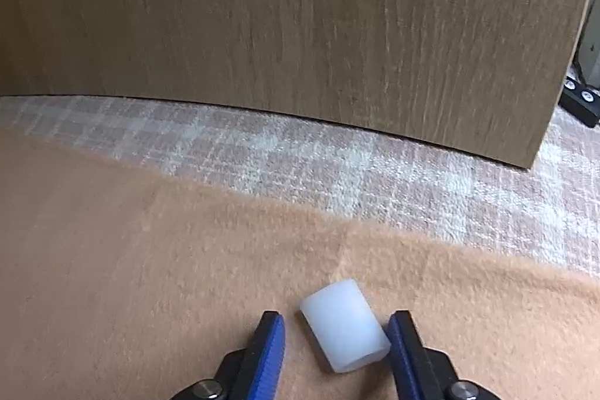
How long is the white plastic cylinder @ (344, 334) in actual size (cm)? 2.9 centimeters or so.
What width must the gripper clear to close on the white plastic cylinder @ (344, 334) (cm)? It measures about 2.0 centimeters.
please estimate depth for the fuzzy tan blanket @ (39, 267)
Measure in cm. About 14.2 centimeters from the camera.
